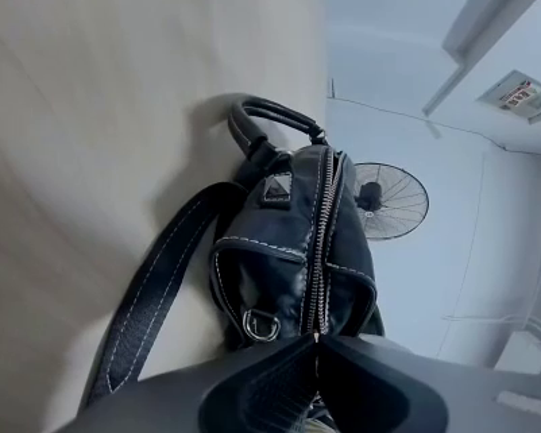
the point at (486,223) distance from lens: 1149 mm
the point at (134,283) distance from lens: 103 mm
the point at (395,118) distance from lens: 1312 mm
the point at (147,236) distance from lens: 113 mm
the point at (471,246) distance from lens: 1203 mm
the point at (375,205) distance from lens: 1213 mm
